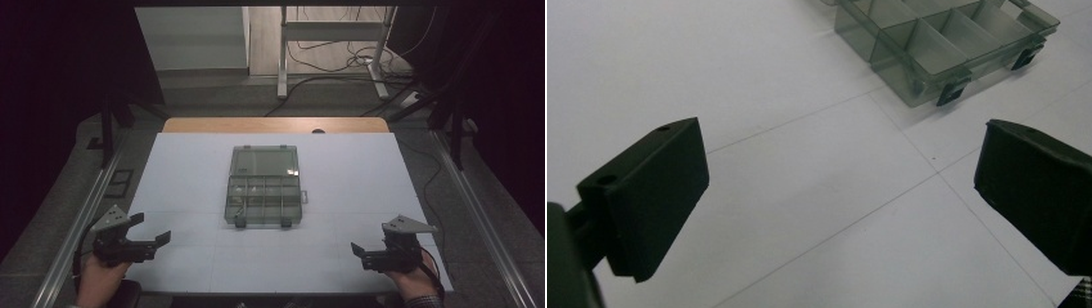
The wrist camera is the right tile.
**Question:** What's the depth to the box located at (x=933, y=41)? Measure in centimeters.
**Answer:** 26.1 cm.

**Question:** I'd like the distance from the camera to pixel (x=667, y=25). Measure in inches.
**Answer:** 10.9 in.

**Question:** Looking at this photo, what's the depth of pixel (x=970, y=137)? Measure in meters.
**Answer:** 0.247 m.

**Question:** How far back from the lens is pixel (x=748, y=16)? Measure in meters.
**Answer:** 0.300 m.

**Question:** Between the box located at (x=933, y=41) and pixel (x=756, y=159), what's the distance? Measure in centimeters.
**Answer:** 19.0 cm.

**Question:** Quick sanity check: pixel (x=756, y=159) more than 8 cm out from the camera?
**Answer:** Yes.

